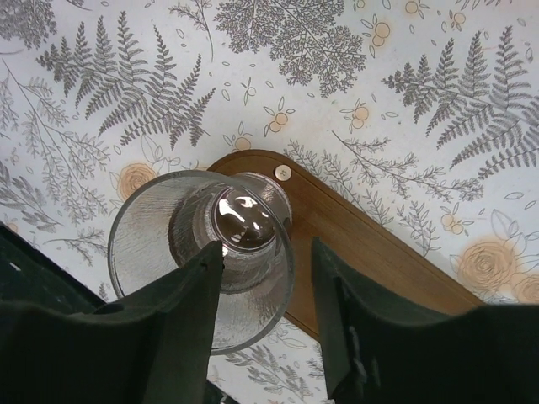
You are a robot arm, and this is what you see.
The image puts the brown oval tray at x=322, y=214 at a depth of 241 millimeters.
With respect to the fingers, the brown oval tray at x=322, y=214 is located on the right.
